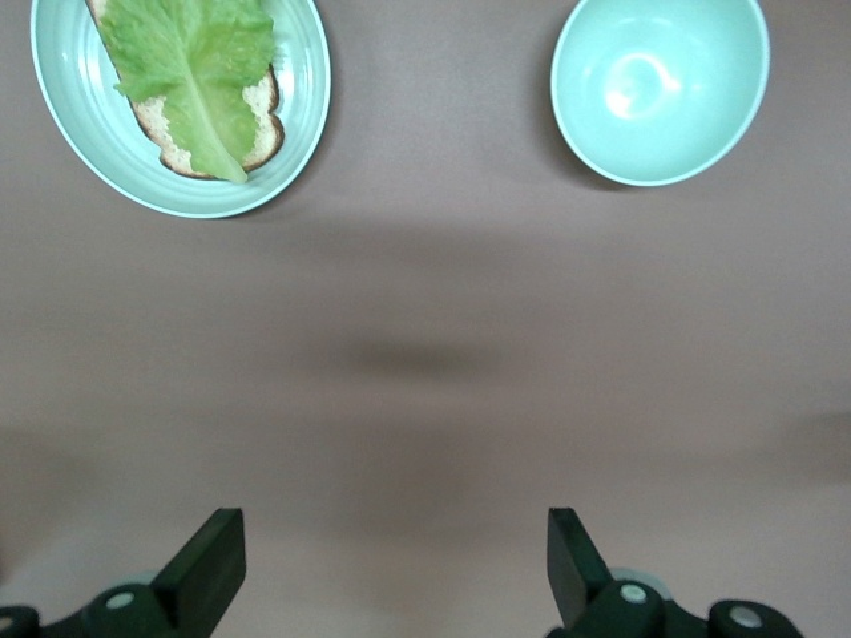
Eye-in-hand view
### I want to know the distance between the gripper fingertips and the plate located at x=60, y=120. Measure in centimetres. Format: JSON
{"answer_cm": 36.9}

